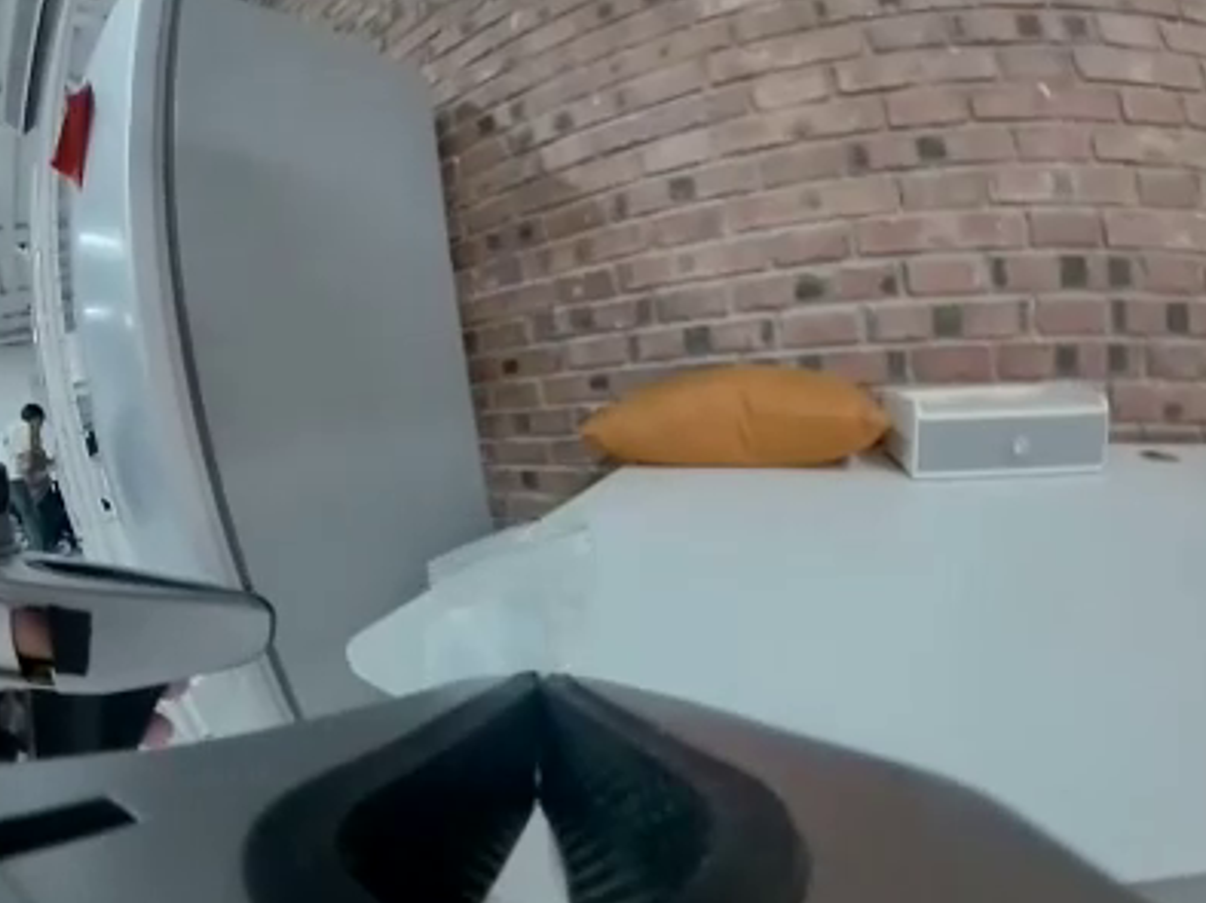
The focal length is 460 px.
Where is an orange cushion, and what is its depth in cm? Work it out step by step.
Location: (720, 414)
Opposite edges: (598, 416), (883, 416)
Size in pixels = 883 - 598 = 285 px
Physical size ≈ 34.9 cm
Distance = focal length · physical size / size in pixels = 460 · 34.9 / 285 = 56.3 cm
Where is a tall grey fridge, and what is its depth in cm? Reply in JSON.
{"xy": [267, 316], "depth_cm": 51.8}
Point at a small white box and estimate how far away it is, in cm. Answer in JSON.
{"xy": [947, 430], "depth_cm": 40.6}
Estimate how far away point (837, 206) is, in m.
0.544
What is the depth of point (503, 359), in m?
0.895
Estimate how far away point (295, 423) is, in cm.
55.7
